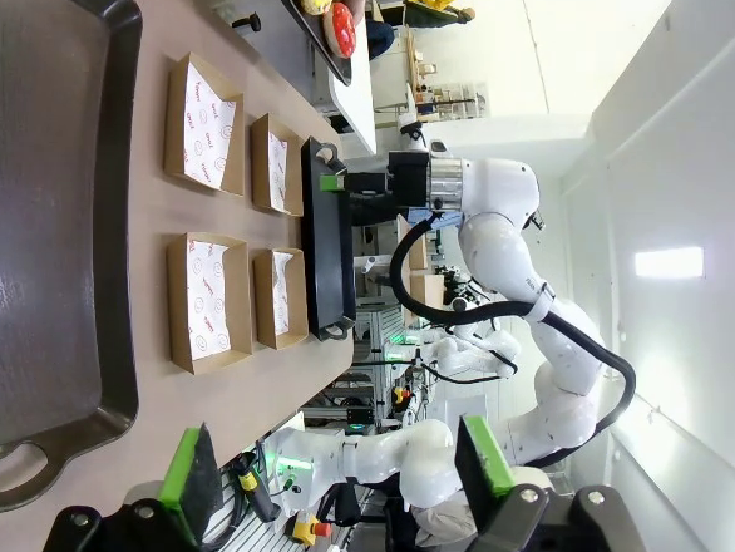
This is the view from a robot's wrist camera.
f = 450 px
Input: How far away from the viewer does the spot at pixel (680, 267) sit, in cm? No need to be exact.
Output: 245
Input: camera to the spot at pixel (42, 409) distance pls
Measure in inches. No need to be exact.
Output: 10
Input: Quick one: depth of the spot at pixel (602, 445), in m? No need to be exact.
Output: 3.62
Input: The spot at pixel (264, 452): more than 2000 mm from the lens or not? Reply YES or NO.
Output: NO.
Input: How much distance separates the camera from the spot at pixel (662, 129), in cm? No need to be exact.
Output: 253
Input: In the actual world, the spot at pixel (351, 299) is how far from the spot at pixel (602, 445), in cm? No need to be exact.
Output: 368
